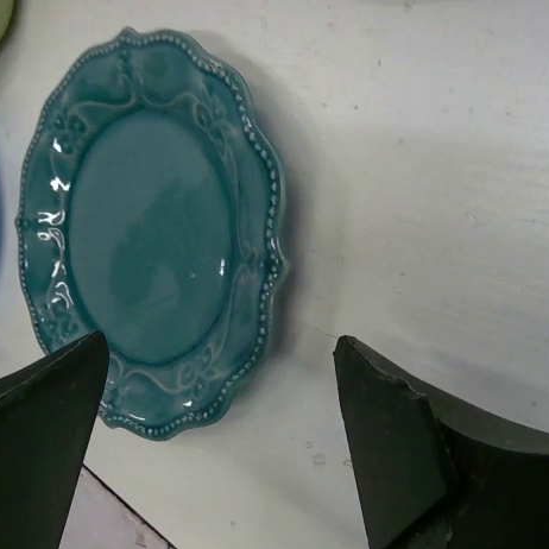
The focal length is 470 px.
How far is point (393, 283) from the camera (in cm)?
17.7
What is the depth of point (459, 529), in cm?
6.6
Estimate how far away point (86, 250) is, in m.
0.284
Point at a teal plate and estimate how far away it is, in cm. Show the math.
Position in the image: (151, 208)
Edges: (145, 34), (156, 439)
Size in the image = √((156 - 145)² + (439 - 34)²) = 405 px
True size ≈ 19.4 cm
Depth = focal length · true size / size in the image = 470 · 19.4 / 405 = 22.5 cm
